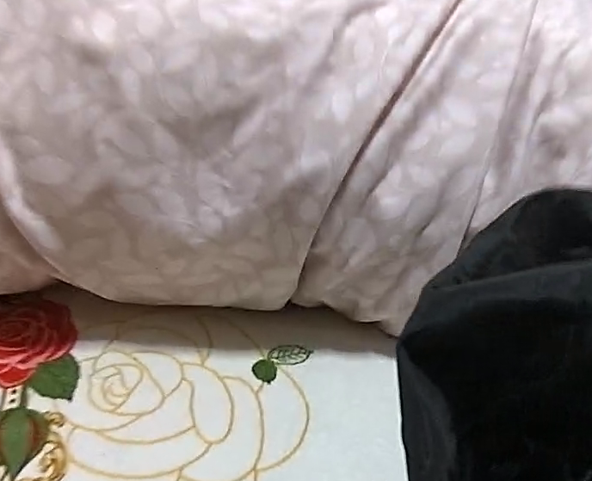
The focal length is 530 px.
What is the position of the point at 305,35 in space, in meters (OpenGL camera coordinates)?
(-0.001, 0.126, -0.309)

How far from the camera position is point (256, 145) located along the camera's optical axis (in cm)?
30.6

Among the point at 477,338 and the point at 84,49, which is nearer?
the point at 477,338

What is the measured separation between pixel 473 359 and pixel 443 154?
8.91 inches

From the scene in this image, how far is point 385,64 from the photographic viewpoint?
316mm

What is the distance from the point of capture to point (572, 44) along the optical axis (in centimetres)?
34.0

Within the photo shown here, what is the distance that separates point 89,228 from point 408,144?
0.656 ft

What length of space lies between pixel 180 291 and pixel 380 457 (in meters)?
0.172

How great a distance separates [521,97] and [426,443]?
28.9 centimetres

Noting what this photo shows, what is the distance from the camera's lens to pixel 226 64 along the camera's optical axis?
0.299m

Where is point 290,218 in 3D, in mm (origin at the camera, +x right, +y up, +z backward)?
(-4, 13, -317)

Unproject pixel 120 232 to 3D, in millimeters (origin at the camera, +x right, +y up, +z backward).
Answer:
(-108, 10, -316)

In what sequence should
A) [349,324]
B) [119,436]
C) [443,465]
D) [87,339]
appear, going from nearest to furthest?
[443,465] < [119,436] < [87,339] < [349,324]

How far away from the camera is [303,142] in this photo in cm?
30.6

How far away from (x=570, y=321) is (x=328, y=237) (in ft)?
0.732

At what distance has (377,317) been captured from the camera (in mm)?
370

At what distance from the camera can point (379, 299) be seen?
1.171 feet

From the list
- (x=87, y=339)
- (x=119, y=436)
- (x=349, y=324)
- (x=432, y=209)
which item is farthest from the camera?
(x=349, y=324)

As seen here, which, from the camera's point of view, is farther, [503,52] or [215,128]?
[503,52]

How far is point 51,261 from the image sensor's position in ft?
1.056

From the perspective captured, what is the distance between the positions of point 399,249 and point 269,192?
0.298 feet

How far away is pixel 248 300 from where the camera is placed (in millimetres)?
367

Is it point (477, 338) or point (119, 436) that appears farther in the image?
point (119, 436)
